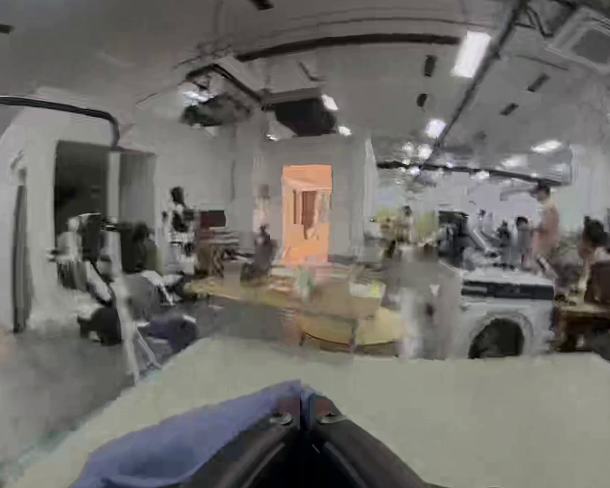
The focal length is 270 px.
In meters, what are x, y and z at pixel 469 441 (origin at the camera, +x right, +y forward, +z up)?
(0.429, 0.486, -0.486)

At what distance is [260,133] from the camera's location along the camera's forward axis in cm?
589.0

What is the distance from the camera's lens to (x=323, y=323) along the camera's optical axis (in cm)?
169.6

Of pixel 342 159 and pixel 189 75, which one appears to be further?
pixel 342 159

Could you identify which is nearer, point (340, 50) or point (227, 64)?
point (227, 64)

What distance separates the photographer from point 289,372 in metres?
0.890

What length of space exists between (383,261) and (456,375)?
574.6 centimetres

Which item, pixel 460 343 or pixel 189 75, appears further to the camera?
pixel 189 75

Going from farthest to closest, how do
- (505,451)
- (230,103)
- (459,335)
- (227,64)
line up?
(230,103), (227,64), (459,335), (505,451)

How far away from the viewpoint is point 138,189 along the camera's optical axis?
169.30 inches

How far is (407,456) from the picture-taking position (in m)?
0.473

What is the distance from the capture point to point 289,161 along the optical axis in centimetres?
632.0

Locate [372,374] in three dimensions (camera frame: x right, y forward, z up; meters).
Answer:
(0.242, 0.867, -0.455)

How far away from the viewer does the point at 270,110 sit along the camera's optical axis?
4.971m

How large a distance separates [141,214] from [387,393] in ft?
15.949

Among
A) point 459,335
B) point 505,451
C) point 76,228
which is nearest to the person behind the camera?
point 505,451

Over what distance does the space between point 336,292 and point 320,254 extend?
5.152 m

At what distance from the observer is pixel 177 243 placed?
10.975 ft

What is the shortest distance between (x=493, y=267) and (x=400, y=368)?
999mm

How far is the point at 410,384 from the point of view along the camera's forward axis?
2.588ft

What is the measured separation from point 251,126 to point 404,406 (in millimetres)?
6237

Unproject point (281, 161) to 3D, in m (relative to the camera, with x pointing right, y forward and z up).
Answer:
(-0.561, 6.348, 1.982)

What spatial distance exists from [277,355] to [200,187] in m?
4.938
